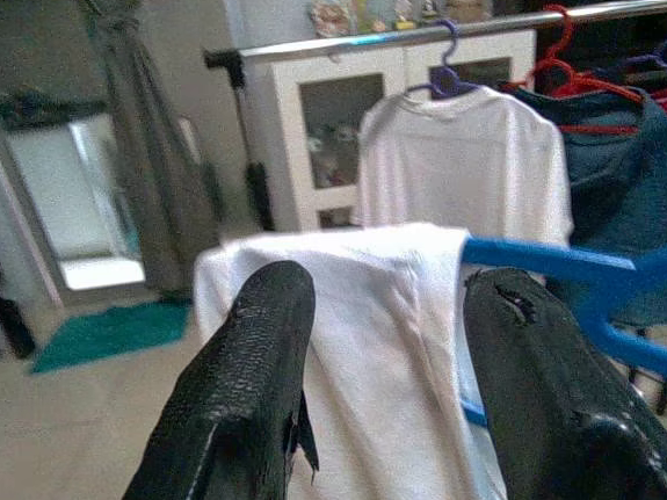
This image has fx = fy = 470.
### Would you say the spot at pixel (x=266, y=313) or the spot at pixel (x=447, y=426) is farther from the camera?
the spot at pixel (x=447, y=426)

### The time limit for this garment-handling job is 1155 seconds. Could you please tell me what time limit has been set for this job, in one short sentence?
The time limit for this job is 1155 seconds.

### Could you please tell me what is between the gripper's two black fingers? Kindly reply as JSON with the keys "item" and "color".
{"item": "garment", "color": "white"}

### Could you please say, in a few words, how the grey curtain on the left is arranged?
Gathered and knotted near the top

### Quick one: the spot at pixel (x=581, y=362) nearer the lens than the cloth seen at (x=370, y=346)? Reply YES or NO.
YES

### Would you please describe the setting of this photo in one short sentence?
It is an indoor room with a light-coloured floor, a clothes rail and a white cabinet.

